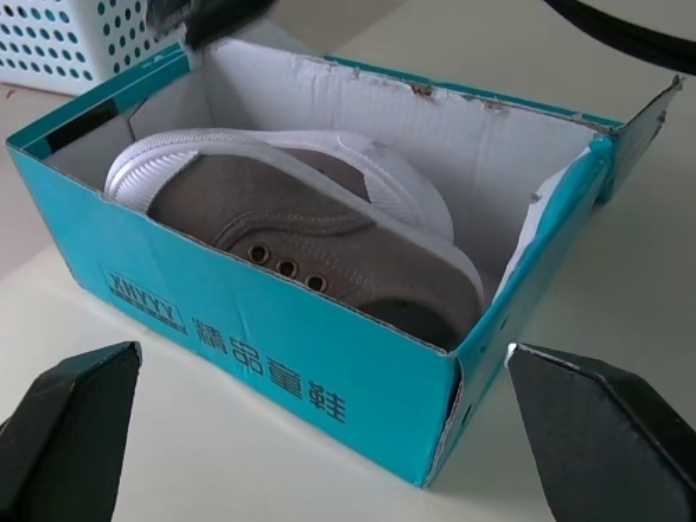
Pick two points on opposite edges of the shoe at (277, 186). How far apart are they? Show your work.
True size ~ 13.9 cm
Endpoints: (160, 134), (479, 277)
Apparent size = sqrt((479 - 160)**2 + (277 - 134)**2) = 350 px
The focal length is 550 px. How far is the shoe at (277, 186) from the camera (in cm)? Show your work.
Depth = focal length * true size / apparent size = 550 * 13.9 / 350 = 21.8 cm
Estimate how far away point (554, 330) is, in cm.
24.7
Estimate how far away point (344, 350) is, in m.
0.17
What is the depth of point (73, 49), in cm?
42.7
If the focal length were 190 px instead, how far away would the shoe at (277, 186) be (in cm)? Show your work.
Depth = focal length * true size / apparent size = 190 * 13.9 / 350 = 7.5 cm
